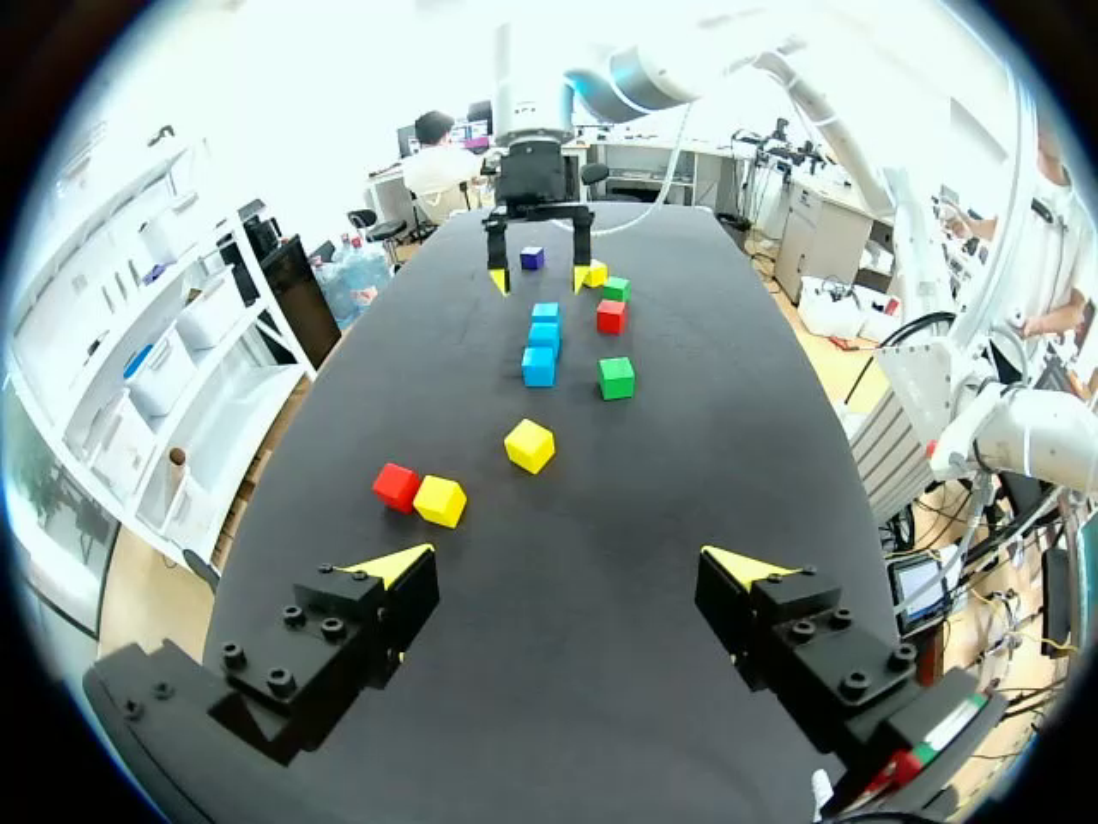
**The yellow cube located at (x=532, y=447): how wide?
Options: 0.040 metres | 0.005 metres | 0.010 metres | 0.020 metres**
0.040 metres

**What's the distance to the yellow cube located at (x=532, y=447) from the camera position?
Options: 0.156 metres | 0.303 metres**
0.303 metres

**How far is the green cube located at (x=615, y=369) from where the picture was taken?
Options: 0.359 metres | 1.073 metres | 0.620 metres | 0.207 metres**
0.359 metres

